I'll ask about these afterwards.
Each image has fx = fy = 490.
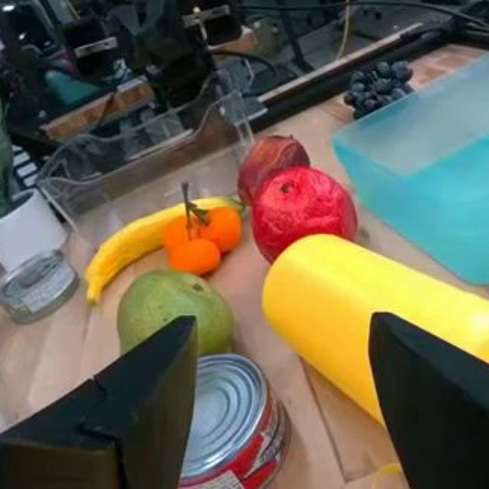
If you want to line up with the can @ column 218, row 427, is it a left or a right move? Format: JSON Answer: {"value": "left"}
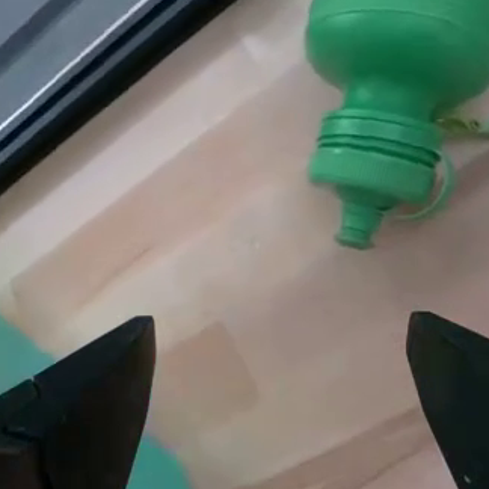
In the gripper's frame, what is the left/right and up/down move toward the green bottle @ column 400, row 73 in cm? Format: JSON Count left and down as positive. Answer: {"left_cm": -4.2, "down_cm": -5.7}
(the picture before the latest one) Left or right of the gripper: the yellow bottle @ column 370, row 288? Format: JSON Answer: {"value": "right"}
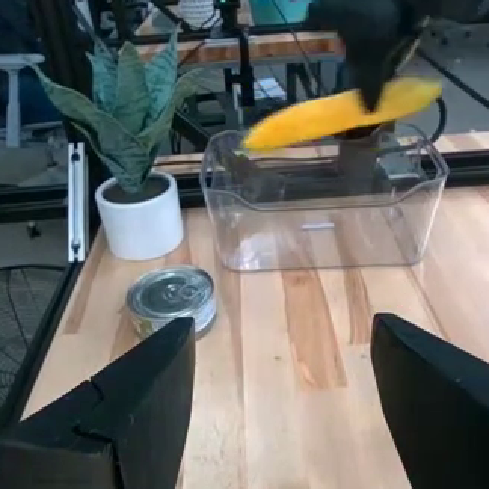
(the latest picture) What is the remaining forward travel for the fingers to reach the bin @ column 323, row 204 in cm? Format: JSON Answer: {"value_cm": 38.8}
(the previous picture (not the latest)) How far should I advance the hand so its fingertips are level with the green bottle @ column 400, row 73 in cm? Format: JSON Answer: {"value_cm": 8.3}
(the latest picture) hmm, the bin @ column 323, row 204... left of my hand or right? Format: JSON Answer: {"value": "right"}
